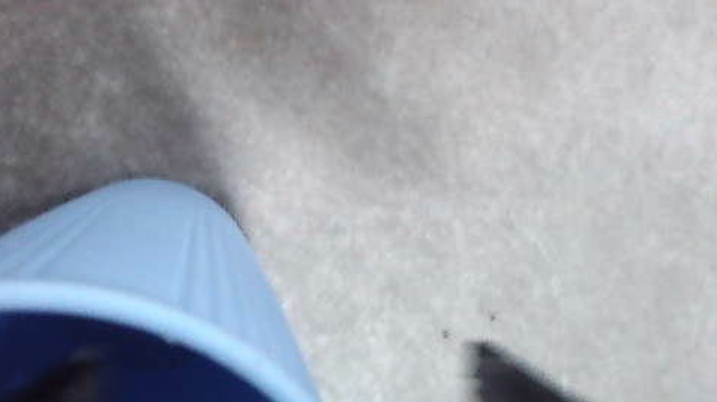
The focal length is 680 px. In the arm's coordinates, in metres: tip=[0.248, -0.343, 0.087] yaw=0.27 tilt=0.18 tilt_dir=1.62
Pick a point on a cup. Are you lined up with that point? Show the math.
Cup: at (145, 249)
Going straight down, the gripper lands at: (293, 365)
Error right in the picture ≈ -0.022 m
Error up in the picture ≈ 0.028 m
Picture right, in the arm's axes = (cos(yaw), sin(yaw)) = (cos(0.27), sin(0.27)) = (0.964, 0.267)
Picture up, in the arm's axes = (-sin(yaw), cos(yaw)) = (-0.267, 0.964)
Move = error right × picture right + error up × picture up = -0.022 × (0.964, 0.267) + 0.028 × (-0.267, 0.964) = (-0.029, 0.021) m
Goal = tip + move = (0.248, -0.343) + (-0.029, 0.021) = (0.219, -0.322) m
Length of the move = √((-0.029)² + 0.021²) = 0.036 m
Lined up (within 0.02 m)? 0.036 ≥ 0.02, so no
